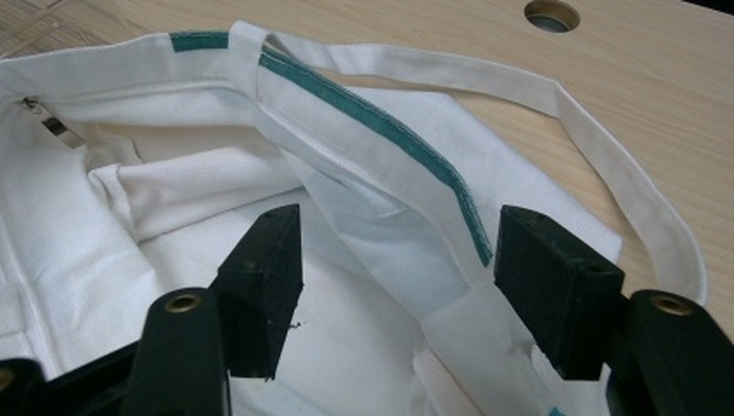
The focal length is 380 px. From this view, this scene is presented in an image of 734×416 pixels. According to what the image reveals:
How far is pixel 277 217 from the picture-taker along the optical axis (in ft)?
0.299

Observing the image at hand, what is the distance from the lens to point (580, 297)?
2.75 inches

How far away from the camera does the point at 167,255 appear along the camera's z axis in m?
0.225

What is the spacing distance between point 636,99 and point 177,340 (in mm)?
350

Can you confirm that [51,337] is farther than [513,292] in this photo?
Yes

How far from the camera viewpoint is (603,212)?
24.2 centimetres

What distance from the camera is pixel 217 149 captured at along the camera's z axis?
226 millimetres

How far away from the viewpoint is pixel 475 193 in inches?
7.23

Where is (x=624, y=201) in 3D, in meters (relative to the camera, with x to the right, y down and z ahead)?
(0.166, -0.004, 0.241)

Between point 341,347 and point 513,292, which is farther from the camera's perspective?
point 341,347

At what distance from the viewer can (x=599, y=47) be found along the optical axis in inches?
12.62

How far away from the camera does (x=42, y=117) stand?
0.201 meters

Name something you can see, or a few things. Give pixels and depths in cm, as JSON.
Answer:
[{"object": "bag strap", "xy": [606, 148], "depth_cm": 26.0}]

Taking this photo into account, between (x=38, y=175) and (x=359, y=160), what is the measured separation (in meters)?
0.179

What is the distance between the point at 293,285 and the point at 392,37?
0.292m

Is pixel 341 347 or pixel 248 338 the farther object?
pixel 341 347

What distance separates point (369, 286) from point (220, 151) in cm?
11.9

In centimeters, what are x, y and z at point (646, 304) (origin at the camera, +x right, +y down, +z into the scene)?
(4.9, 1.7, 6.6)
